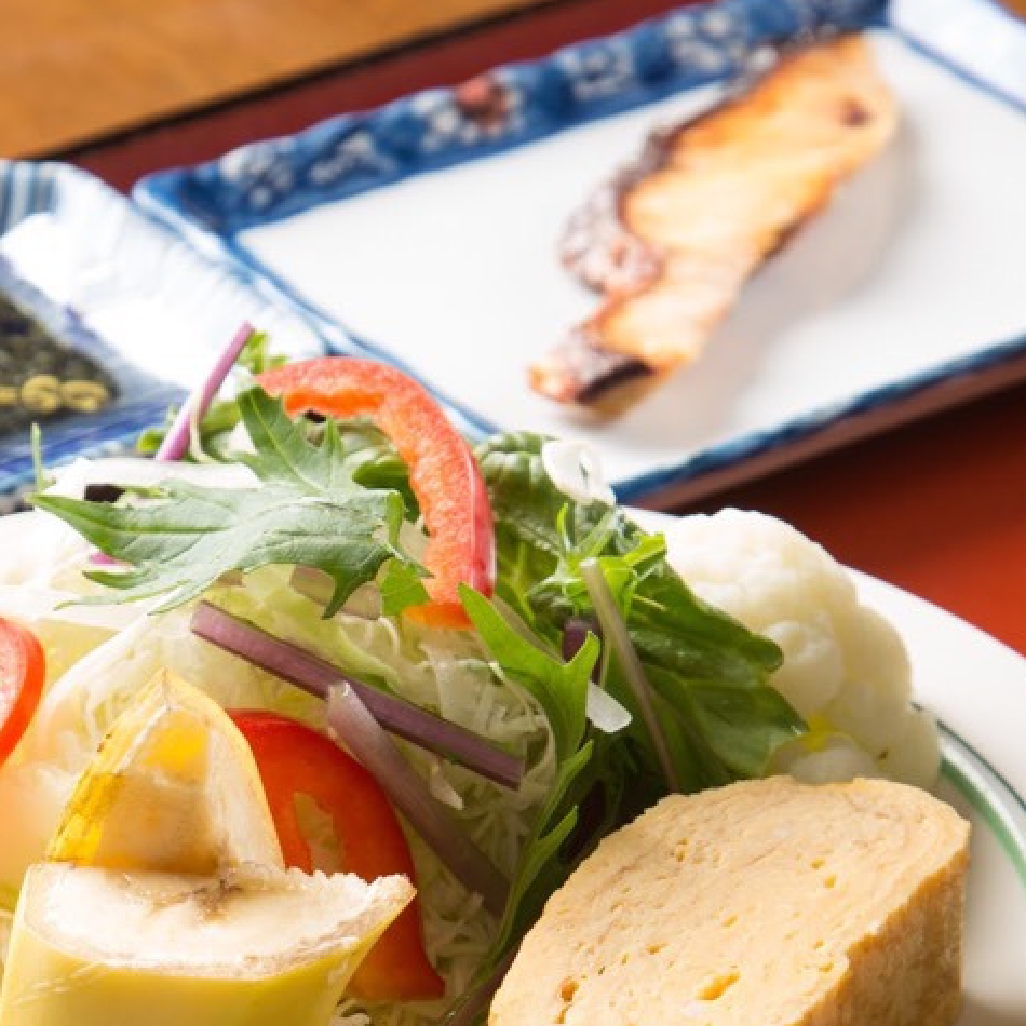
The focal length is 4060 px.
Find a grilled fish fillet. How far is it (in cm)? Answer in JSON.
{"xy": [711, 214], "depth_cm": 72.3}
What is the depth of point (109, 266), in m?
0.72
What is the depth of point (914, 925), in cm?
51.9
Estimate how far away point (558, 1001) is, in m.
0.51
